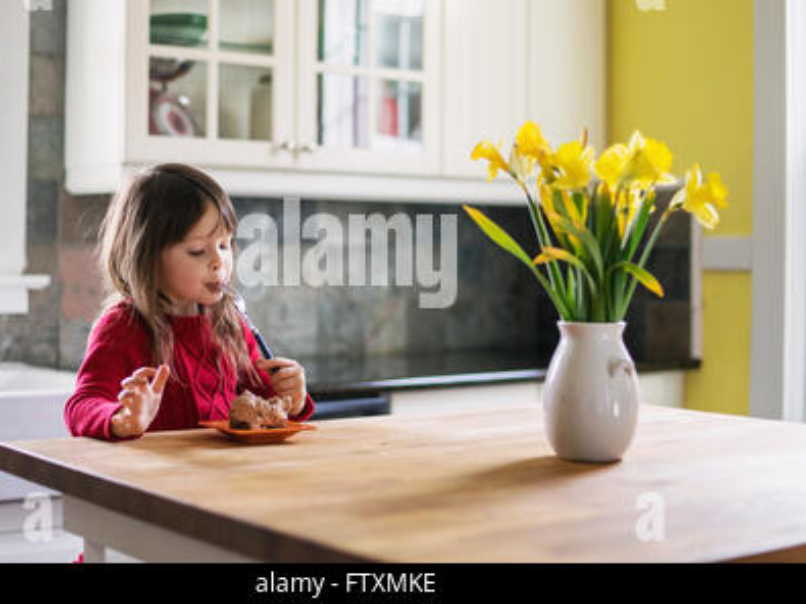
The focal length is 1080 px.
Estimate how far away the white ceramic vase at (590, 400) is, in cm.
137.6
